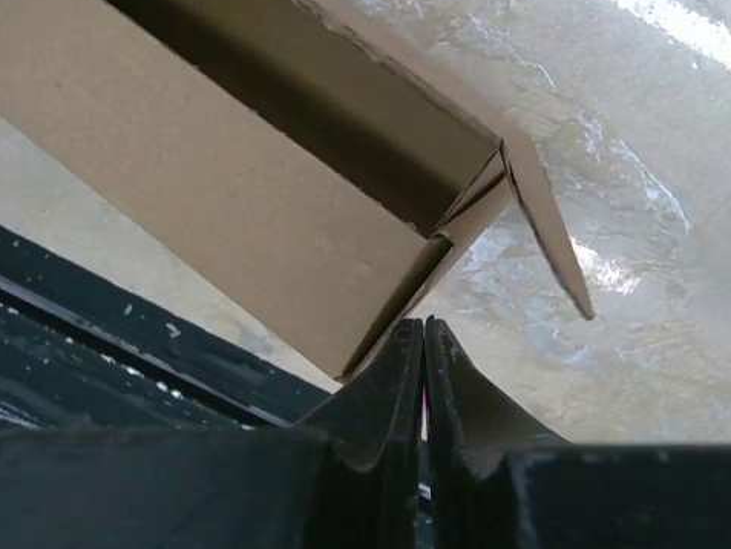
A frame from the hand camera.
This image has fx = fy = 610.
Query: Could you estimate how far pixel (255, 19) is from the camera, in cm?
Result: 23.5 cm
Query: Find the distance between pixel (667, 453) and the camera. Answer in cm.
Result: 3.2 cm
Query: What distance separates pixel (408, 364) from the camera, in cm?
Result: 10.9 cm
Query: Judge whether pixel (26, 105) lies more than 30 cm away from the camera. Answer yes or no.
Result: no
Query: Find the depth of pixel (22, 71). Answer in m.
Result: 0.166 m
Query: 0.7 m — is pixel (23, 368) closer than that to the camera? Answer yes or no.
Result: yes
